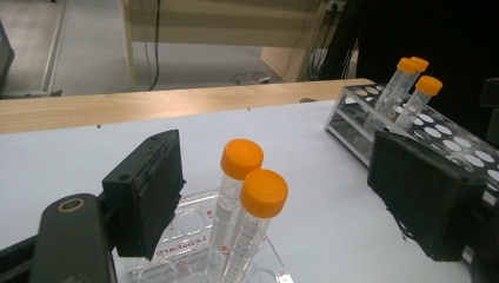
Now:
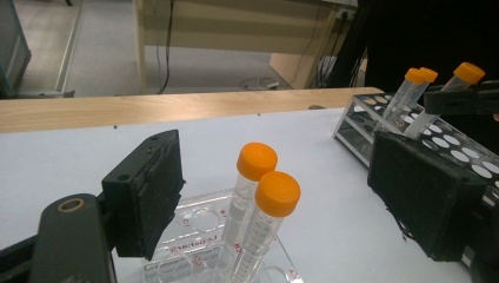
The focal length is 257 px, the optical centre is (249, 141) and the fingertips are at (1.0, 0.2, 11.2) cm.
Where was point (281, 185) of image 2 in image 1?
[267, 184]
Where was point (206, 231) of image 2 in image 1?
[192, 233]
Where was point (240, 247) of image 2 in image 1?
[227, 249]
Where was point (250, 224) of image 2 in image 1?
[236, 226]
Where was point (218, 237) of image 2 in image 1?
[206, 238]
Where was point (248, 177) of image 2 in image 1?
[233, 176]
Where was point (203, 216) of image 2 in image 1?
[188, 217]
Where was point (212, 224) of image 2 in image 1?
[198, 226]
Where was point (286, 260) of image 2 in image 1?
[276, 260]
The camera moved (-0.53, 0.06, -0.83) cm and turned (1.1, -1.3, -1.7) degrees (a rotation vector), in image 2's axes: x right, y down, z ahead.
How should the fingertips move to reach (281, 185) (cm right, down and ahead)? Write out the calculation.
Match in image 1: (267, 184)
Lens distortion: small
Corrected for the turn = (267, 184) rotated by (-1.1, 1.3, 1.7) degrees = (272, 190)
Disparity in x = 272 - 281 = -9 px, too small to triangulate
Depth ≈ 12.3 cm
Right of the camera = (x - centre x) * depth / focal length = (281 - 249) * 12.3 / 257 = 1.5 cm
Down from the camera = (y - centre y) * depth / focal length = (185 - 141) * 12.3 / 257 = 2.1 cm
Offset = (right, down, depth) - fingertips = (1.5, 2.1, 12.3) - (1.0, 0.2, 11.2) = (0.5, 1.9, 1.1) cm
Between the fingers? no
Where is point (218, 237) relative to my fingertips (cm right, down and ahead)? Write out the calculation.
Match in image 1: (206, 238)
Lens distortion: small
Corrected for the turn = (206, 238) rotated by (-1.1, 1.3, 1.7) degrees = (209, 242)
Disparity in x = 209 - 218 = -9 px, too small to triangulate
Depth ≈ 15.2 cm
Right of the camera = (x - centre x) * depth / focal length = (218 - 249) * 15.2 / 257 = -1.8 cm
Down from the camera = (y - centre y) * depth / focal length = (237 - 141) * 15.2 / 257 = 5.7 cm
Offset = (right, down, depth) - fingertips = (-1.8, 5.7, 15.2) - (1.0, 0.2, 11.2) = (-2.8, 5.5, 4.0) cm
Between the fingers? no
